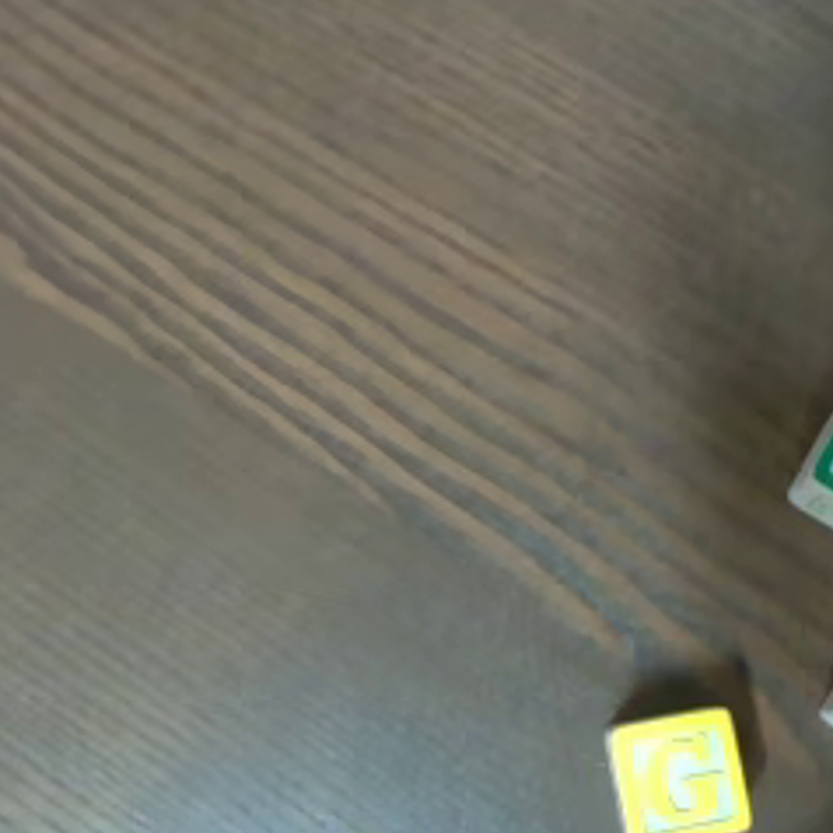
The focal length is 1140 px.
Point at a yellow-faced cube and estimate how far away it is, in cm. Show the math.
Location: (673, 754)
Edge pixels: (617, 792), (740, 767)
Size in pixels = √((740 − 617)² + (792 − 767)²) = 126 px
Real size ≈ 3.0 cm
Distance from the camera = focal length × real size / size in pixels = 1140 × 3.0 / 126 = 27.1 cm
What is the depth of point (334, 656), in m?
0.307
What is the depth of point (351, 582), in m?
0.310
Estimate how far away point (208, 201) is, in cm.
32.4
